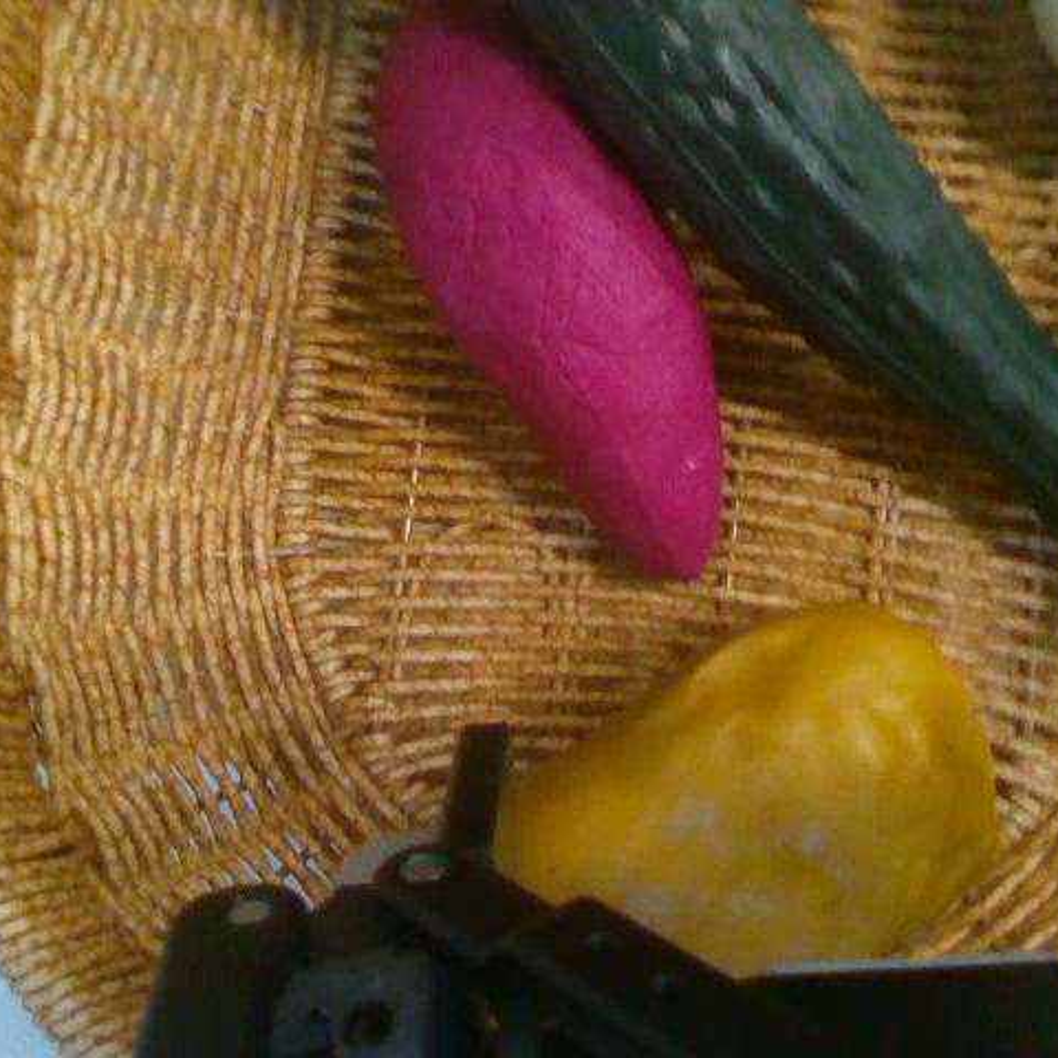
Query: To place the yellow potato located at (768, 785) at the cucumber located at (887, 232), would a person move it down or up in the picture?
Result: Up.
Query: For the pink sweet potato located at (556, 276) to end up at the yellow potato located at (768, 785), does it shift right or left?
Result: Right.
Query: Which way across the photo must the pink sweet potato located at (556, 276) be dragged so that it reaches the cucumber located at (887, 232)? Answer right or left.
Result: Right.
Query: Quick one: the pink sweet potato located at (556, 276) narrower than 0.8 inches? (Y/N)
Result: N.
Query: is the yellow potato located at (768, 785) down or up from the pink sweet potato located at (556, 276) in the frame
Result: Down.
